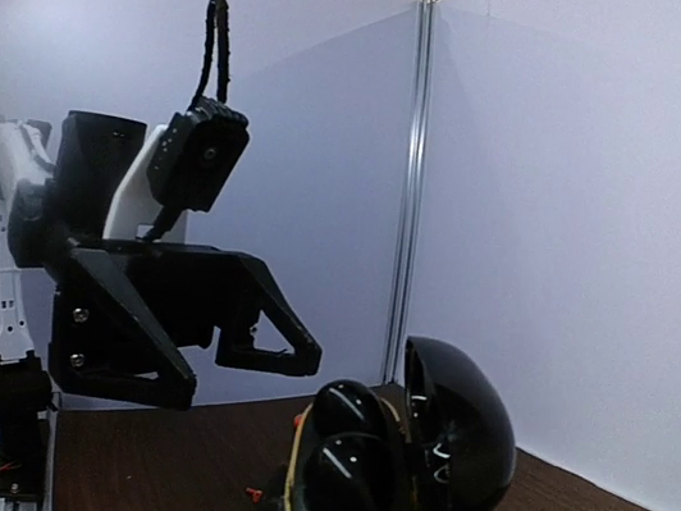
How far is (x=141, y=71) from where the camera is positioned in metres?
0.644

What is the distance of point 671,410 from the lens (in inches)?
18.55

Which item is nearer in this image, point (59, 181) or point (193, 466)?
point (59, 181)

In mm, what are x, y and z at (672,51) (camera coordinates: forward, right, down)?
(482, 513, -314)

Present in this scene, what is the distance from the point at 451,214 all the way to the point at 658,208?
1.455ft

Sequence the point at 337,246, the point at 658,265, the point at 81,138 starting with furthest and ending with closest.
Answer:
the point at 337,246
the point at 658,265
the point at 81,138

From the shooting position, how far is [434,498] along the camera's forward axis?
0.064 metres

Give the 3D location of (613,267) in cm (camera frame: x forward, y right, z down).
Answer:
(58.3, 42.4, 1.8)

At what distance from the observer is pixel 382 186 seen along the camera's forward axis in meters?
0.946

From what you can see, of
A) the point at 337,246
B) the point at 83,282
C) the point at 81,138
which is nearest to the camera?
the point at 83,282

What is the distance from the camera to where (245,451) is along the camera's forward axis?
0.592 m

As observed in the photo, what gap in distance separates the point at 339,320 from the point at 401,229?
250 mm

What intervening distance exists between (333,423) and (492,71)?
88.9 centimetres

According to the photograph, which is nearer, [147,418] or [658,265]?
[658,265]

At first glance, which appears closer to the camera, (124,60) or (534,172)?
(124,60)

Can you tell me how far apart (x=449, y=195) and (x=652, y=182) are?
1.438ft

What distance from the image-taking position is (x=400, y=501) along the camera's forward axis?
2.57 inches

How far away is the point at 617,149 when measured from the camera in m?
0.579

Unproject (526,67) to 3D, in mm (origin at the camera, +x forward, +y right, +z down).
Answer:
(729, 358, -361)

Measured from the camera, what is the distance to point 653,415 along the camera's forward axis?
19.47 inches

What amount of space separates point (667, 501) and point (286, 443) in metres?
0.604

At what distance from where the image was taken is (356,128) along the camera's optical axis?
892 millimetres

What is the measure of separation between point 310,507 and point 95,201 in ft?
0.775
